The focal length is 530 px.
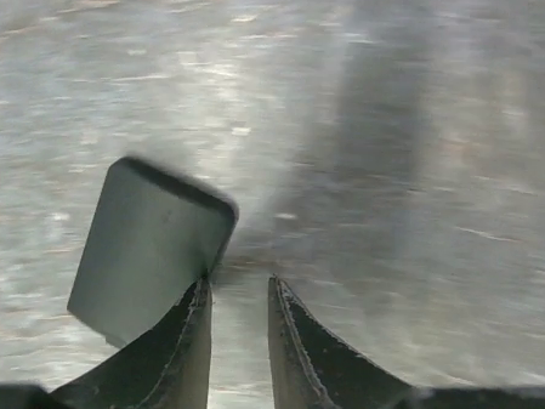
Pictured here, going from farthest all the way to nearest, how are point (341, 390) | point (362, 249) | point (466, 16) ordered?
1. point (362, 249)
2. point (466, 16)
3. point (341, 390)

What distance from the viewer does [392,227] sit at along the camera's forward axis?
140 millimetres

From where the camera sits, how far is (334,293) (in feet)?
0.488

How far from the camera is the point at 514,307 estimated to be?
5.52 inches

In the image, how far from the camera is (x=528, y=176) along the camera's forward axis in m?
0.129

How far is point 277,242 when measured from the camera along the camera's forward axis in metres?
0.147

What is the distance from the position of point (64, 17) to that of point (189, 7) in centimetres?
3.5

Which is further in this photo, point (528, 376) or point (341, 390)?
point (528, 376)

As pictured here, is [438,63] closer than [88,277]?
Yes

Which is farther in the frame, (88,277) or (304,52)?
(88,277)

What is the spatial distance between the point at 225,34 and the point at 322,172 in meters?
0.043

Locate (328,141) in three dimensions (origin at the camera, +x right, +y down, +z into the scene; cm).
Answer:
(1.4, -1.6, 13.6)

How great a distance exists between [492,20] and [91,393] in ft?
0.366

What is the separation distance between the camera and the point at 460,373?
5.88 inches

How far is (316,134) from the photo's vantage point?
0.136 metres

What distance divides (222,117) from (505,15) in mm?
70

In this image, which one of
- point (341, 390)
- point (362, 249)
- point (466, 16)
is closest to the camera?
point (341, 390)

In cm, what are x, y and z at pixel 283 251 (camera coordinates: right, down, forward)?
(0.3, 1.3, 14.8)

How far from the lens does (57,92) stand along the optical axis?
0.477 ft

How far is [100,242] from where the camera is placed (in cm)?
14.8

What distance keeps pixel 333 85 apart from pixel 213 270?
0.199 feet

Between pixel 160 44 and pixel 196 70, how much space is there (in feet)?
0.037

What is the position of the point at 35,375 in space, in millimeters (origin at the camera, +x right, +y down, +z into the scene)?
(-86, 62, 182)
